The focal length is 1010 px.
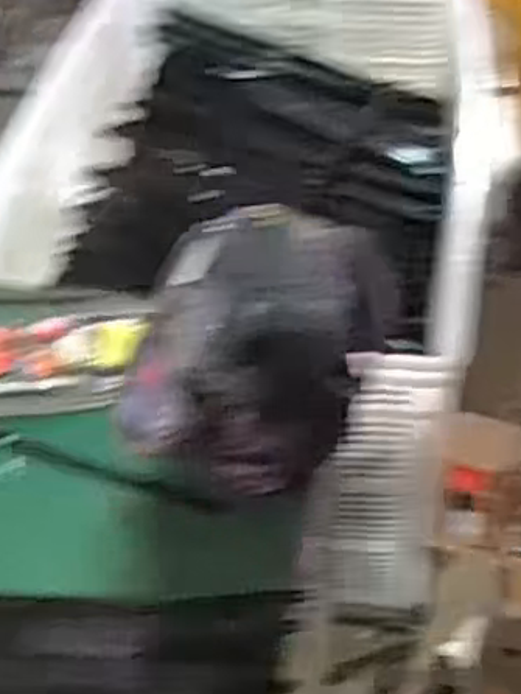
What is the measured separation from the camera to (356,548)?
137.1cm

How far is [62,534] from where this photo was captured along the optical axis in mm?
958

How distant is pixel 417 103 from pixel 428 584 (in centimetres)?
105.4

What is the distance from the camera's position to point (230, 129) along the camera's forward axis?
2017 millimetres

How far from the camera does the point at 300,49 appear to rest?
2.093m

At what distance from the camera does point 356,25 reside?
2.087 meters

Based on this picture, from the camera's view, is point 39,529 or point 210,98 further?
point 210,98

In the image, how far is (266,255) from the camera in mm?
903

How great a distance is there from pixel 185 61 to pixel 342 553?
3.571ft

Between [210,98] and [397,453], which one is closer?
[397,453]

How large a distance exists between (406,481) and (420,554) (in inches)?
4.05

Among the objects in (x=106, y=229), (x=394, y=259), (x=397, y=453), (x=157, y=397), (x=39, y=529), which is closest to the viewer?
(x=157, y=397)

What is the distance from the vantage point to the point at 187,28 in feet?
6.700

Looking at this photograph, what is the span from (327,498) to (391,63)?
1.072 meters

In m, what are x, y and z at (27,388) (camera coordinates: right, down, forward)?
(-0.214, 0.039, 0.935)

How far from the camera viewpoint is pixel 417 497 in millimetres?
1351

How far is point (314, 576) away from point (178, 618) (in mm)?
405

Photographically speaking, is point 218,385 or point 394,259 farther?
point 394,259

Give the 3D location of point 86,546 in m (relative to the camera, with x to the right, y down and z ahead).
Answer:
(-0.166, 0.190, 0.955)

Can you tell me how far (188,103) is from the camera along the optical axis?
78.66 inches

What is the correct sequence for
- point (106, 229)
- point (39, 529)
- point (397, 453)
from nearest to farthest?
point (39, 529) < point (397, 453) < point (106, 229)

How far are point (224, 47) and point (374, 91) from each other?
1.008 feet

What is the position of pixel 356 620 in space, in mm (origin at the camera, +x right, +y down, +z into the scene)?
(133, 377, 1373)
